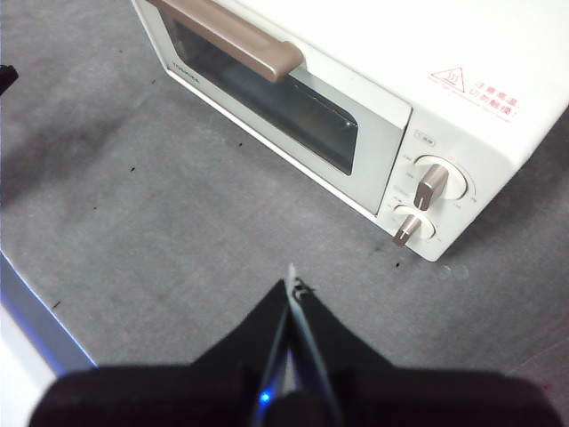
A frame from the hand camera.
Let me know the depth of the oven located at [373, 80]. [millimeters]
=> 230
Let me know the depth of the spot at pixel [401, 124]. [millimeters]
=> 242
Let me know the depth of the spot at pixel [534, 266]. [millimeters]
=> 382
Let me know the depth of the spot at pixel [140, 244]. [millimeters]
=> 411
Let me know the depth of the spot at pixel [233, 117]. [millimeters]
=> 432
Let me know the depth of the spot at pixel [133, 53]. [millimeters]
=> 515
